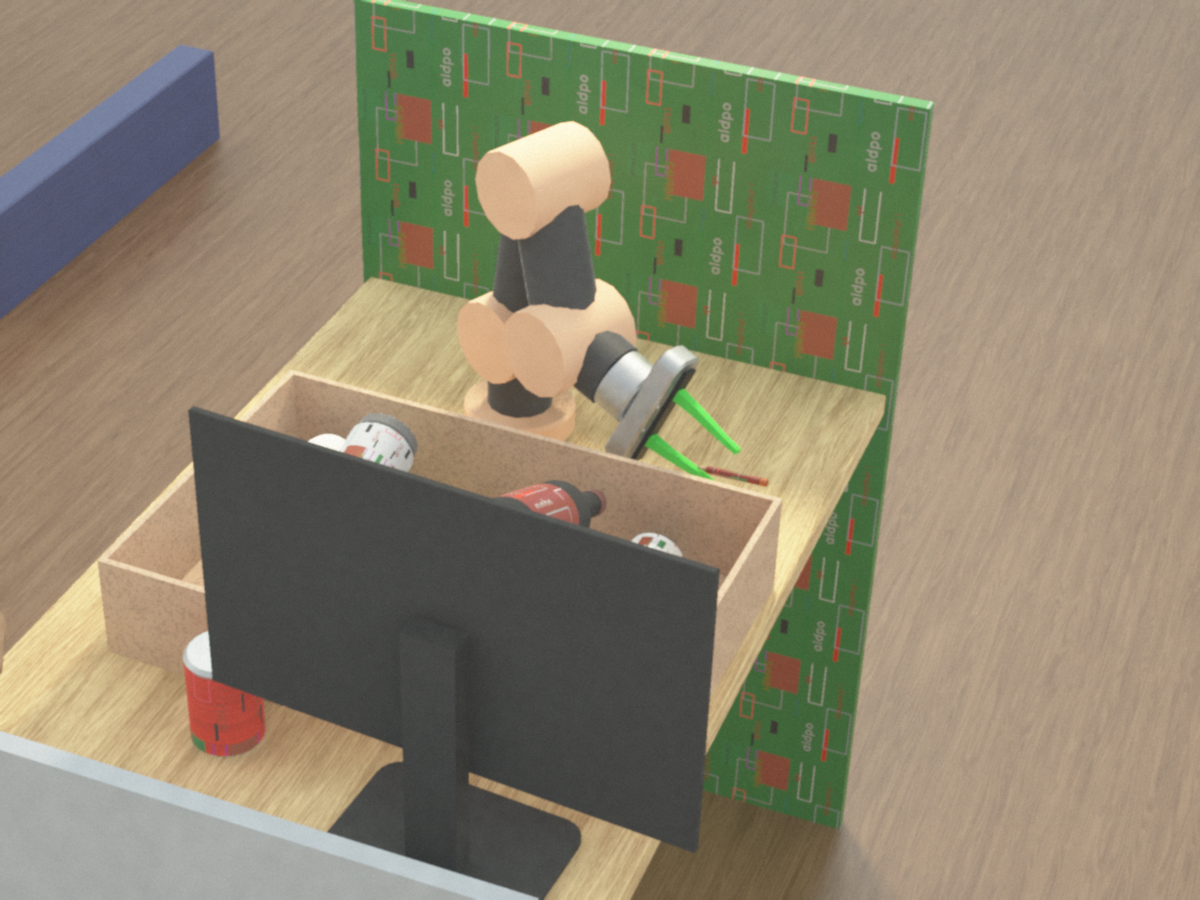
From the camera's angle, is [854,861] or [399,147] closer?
[399,147]

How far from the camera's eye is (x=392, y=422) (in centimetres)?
241.6

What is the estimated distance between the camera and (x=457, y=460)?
99.19 inches

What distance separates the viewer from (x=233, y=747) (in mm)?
2180

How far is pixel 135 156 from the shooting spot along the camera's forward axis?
4599 mm

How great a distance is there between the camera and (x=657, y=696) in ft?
6.104

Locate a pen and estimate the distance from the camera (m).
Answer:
[735, 475], 2.428 m

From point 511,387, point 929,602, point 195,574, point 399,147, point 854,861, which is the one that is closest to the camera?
point 195,574

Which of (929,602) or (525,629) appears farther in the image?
(929,602)

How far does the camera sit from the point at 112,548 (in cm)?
226.8

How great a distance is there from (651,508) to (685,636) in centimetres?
63.9

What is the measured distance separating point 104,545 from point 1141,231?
2.310 meters

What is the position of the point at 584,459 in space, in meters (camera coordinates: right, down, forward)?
(-0.017, 0.010, 2.445)

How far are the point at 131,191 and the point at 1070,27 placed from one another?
2428 mm

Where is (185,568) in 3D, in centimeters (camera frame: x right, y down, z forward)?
(-45.3, 13.0, 241.8)

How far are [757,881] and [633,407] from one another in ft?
3.093

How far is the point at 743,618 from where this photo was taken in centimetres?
234.2

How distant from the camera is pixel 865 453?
282.9 centimetres
